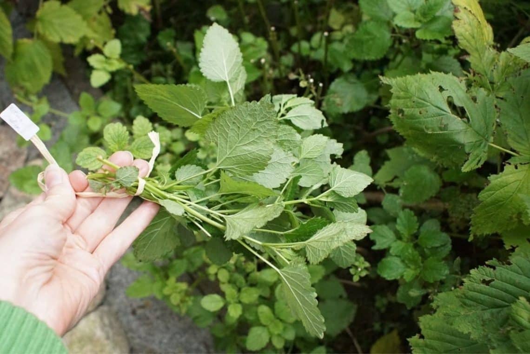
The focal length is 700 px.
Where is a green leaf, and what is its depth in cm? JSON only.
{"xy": [440, 119], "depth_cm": 62.0}
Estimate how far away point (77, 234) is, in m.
0.604
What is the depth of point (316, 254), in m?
0.545
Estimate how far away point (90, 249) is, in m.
0.609
